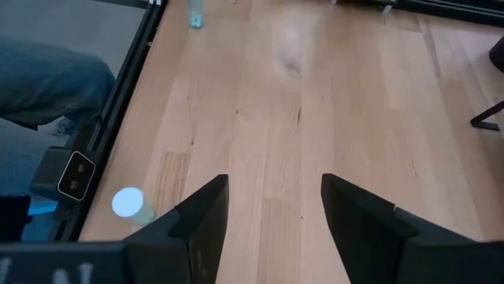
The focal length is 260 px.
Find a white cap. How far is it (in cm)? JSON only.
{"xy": [128, 197], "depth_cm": 23.3}
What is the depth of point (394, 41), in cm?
46.5
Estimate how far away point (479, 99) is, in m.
0.424
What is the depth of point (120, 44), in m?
1.231
